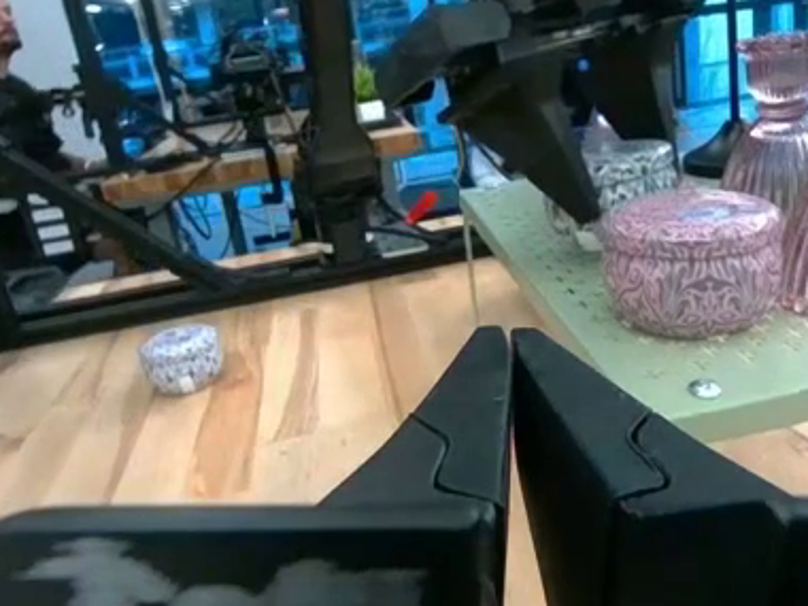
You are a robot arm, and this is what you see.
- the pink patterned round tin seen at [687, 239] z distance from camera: 0.227 meters.
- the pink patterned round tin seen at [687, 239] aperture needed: 0.060 meters.
